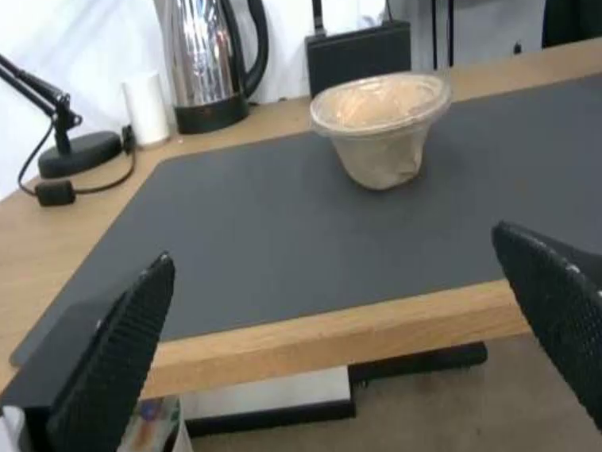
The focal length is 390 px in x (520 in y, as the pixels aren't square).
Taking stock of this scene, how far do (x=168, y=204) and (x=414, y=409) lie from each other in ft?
3.121

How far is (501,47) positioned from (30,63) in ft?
9.268

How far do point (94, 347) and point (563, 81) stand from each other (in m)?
0.735

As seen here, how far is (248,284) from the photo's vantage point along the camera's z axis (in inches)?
12.41

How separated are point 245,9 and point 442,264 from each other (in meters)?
0.663

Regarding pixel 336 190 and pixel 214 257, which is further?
pixel 336 190

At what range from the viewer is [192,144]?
682mm

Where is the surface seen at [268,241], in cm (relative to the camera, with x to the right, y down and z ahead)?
(-3.0, 1.1, 36.6)

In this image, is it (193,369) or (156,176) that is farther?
(156,176)

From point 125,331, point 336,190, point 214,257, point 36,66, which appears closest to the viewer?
point 125,331

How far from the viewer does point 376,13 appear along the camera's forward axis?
29.80 inches

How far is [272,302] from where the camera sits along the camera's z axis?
0.959 ft

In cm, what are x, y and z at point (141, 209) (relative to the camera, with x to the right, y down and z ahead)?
(-20.0, -1.6, 48.2)

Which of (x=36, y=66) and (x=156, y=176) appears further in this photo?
(x=36, y=66)

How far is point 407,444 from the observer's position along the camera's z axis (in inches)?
42.61

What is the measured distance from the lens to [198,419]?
1.198 m

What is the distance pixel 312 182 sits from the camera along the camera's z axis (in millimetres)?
459

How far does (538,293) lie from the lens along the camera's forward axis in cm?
10.1

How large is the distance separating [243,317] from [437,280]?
142 mm

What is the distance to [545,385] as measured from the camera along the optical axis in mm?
1160

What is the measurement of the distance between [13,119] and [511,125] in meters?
1.045

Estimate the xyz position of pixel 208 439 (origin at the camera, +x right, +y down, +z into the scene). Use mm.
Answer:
(-285, 494, 1192)

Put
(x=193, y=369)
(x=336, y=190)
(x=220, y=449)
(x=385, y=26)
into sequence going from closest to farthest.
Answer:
(x=193, y=369), (x=336, y=190), (x=385, y=26), (x=220, y=449)
